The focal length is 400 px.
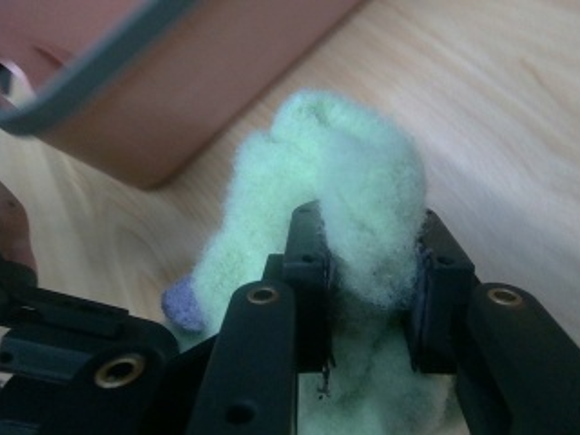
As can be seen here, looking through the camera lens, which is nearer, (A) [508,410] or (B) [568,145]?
(A) [508,410]

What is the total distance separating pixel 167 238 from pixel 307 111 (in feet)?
0.561

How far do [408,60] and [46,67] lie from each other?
27.6 cm

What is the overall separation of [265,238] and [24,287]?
0.051m

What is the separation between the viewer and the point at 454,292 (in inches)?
2.81

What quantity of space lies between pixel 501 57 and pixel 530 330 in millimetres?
183

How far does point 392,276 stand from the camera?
0.080 metres

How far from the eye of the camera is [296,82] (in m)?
0.246

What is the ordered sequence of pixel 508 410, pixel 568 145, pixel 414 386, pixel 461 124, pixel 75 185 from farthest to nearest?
pixel 75 185 → pixel 461 124 → pixel 568 145 → pixel 414 386 → pixel 508 410

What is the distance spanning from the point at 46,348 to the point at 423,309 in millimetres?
73

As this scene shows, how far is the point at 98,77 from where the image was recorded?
183 mm

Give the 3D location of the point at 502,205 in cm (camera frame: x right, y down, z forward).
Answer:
(9.3, -0.5, 16.4)

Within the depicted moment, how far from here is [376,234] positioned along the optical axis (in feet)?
0.261

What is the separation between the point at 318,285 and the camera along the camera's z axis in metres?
0.073

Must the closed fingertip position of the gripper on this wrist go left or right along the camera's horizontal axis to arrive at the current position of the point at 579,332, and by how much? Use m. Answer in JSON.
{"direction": "right", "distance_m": 0.087}

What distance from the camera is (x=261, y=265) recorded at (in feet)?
0.311

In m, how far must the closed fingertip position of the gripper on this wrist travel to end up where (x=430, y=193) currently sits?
0.086

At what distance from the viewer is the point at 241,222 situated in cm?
9.3

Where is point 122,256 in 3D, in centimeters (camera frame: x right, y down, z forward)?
(-10.0, 2.4, 24.6)

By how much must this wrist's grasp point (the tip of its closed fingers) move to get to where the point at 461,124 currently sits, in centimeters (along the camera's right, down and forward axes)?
(6.7, -5.3, 7.6)

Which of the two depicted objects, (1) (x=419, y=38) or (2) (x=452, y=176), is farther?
(1) (x=419, y=38)

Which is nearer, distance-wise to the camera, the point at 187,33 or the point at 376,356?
the point at 376,356

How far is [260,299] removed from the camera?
0.070 metres

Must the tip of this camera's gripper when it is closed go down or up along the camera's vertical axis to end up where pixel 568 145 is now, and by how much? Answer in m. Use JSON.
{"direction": "up", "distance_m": 0.038}

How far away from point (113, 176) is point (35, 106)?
0.214ft

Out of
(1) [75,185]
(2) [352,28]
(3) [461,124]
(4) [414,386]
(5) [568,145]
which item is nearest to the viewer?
(4) [414,386]

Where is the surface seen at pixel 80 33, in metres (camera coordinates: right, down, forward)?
(-0.169, -0.149, 0.332)
